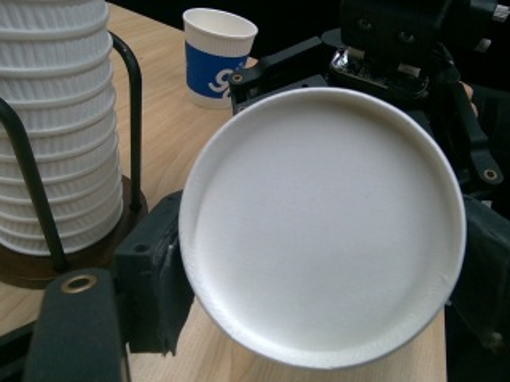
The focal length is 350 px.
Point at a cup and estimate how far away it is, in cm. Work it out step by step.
Pixel: (222, 42)
Endpoints: (187, 58), (246, 58)
Span in the image = 246 - 187 = 59 px
Real span ≈ 6.6 cm
Depth = focal length * real span / span in the image = 350 * 6.6 / 59 = 39.2 cm
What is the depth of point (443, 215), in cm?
7.2
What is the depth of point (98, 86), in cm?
17.0
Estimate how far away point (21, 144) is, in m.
0.146
